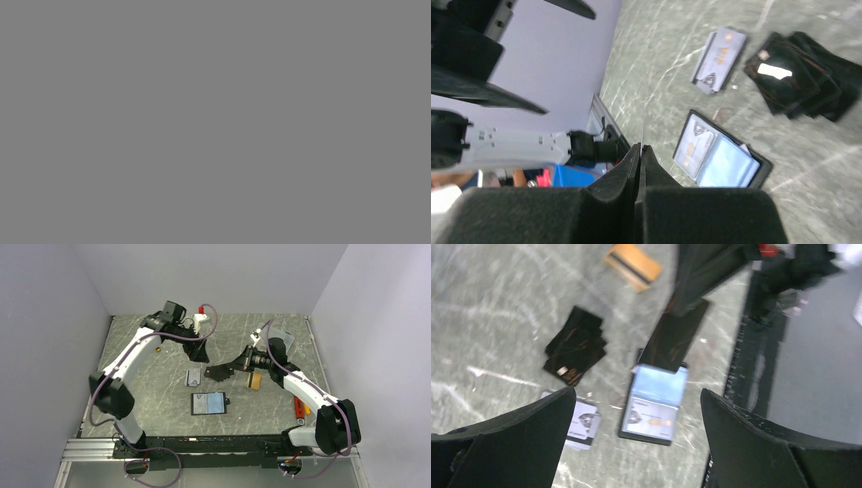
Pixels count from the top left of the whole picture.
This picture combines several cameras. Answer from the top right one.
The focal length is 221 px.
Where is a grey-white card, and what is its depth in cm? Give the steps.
Pixel: (718, 58)
Endpoints: (704, 92), (732, 29)
Size in the image = sqrt((732 - 704)^2 + (92 - 29)^2) = 69 px
Actual size: about 10.0 cm
Depth = focal length * actual size / size in the image = 221 * 10.0 / 69 = 32.0 cm
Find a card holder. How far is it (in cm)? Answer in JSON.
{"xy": [722, 159], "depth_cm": 31.6}
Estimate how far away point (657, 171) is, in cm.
9.5
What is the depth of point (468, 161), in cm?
40.0
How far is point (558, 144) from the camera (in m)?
0.506
